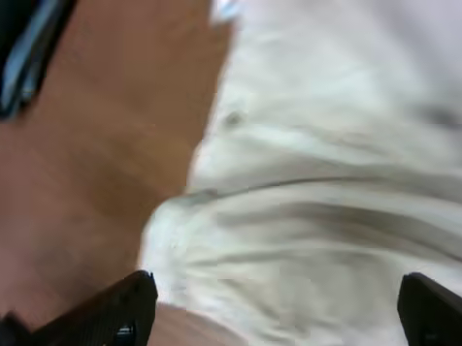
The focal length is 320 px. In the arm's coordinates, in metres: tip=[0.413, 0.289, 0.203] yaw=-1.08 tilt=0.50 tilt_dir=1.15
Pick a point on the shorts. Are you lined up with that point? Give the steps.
Shorts: pixel (357, 195)
Going straight down, the gripper lands at: (349, 202)
Error right in the image ≈ 0.007 m
Error up in the image ≈ 0.007 m
Image right, in the arm's axes = (cos(yaw), sin(yaw)) = (cos(-1.08), sin(-1.08)) = (0.471, -0.882)
Image up, in the arm's axes = (-sin(yaw), cos(yaw)) = (0.882, 0.471)
Move = error right × image right + error up × image up = 0.007 × (0.471, -0.882) + 0.007 × (0.882, 0.471) = (0.009, -0.003) m
New position = tip + move = (0.413, 0.289) + (0.009, -0.003) = (0.422, 0.286) m
Distance to move = √(0.009² + (-0.003)²) = 0.009 m
Lined up (within 0.02 m)? 0.009 < 0.02, so yes
